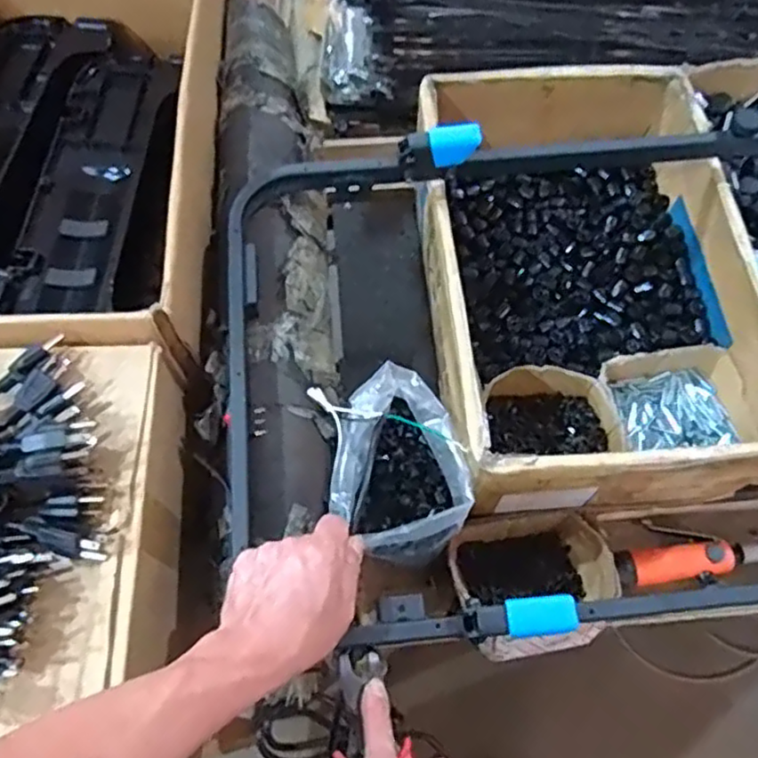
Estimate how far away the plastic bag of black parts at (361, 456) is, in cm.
70.4
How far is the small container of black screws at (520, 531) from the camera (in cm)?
76.4
